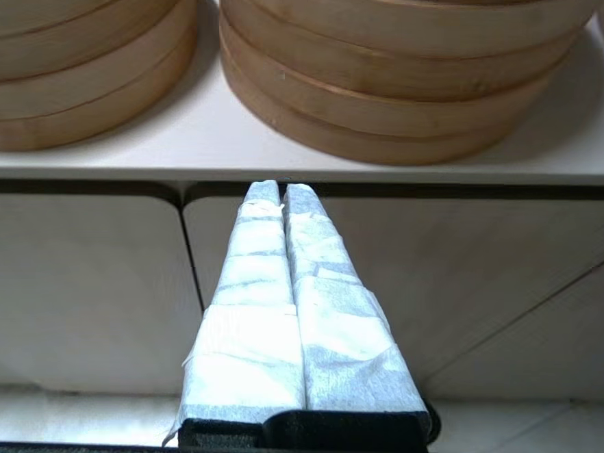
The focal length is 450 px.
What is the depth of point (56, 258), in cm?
48.4
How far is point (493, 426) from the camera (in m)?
1.037
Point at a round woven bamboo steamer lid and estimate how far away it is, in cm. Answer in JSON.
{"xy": [434, 29], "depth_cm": 23.9}
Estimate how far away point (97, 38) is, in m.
0.300
